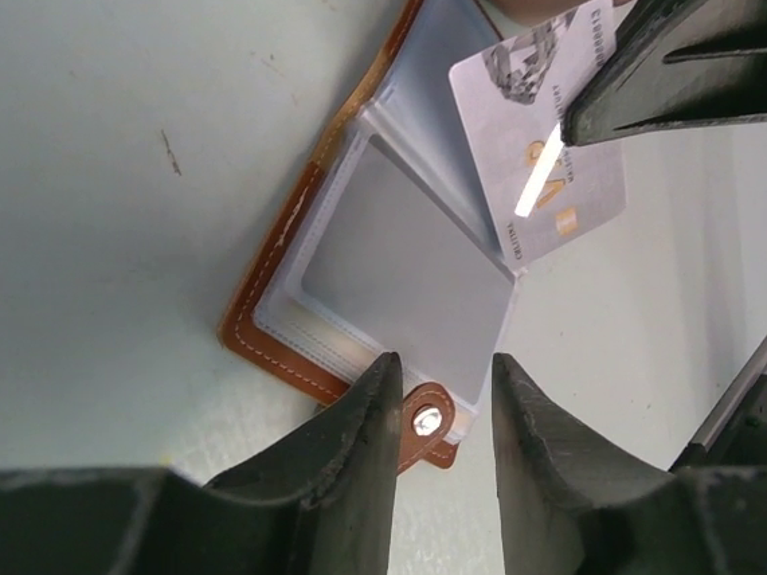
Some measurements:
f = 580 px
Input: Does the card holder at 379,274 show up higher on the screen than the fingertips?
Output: yes
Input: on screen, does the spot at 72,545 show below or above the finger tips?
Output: below
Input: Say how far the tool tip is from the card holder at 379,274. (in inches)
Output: about 1.6 inches
